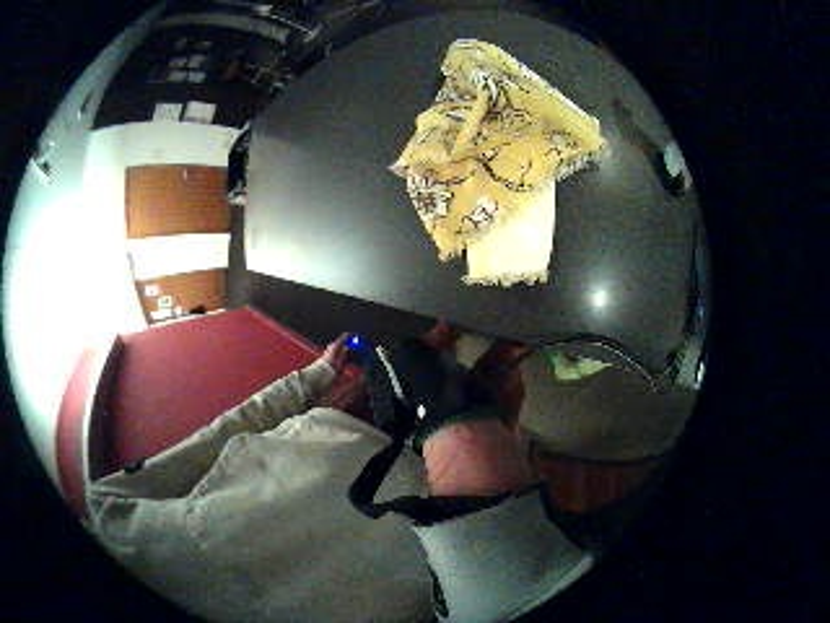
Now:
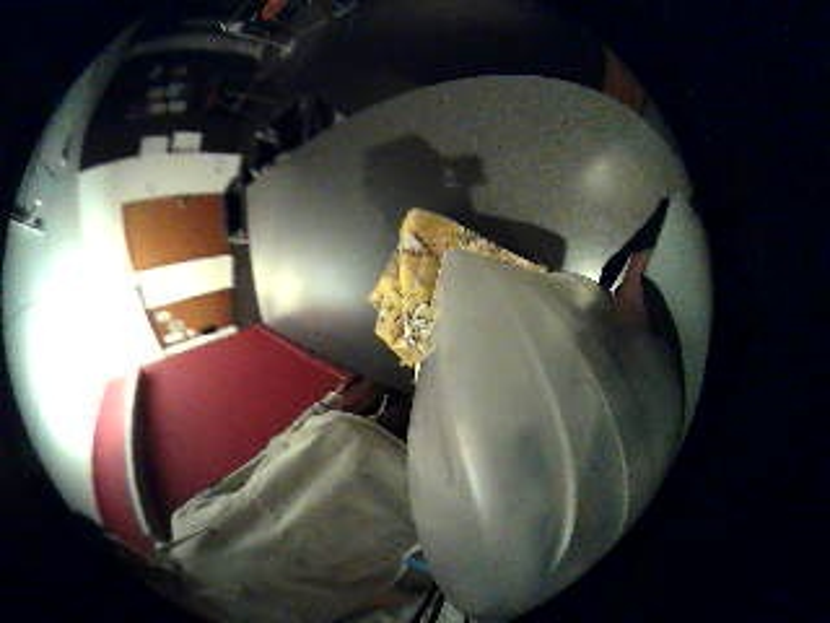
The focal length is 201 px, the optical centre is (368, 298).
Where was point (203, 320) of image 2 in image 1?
[192, 299]
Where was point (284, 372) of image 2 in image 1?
[268, 353]
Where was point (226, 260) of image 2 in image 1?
[223, 238]
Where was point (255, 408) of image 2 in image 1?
[230, 389]
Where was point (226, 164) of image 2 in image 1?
[235, 139]
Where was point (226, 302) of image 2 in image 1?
[218, 282]
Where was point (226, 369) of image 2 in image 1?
[206, 346]
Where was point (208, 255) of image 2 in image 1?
[205, 231]
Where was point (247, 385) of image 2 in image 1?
[226, 363]
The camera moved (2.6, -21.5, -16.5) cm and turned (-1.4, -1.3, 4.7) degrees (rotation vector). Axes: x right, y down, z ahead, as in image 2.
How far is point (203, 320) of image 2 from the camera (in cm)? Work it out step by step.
Same point in image 1: (192, 299)
Lens distortion: too large to triangulate
Depth by eye: about 305.6 cm
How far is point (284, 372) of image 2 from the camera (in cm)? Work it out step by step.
Same point in image 1: (268, 353)
Lens distortion: too large to triangulate
Depth by eye: about 184.6 cm
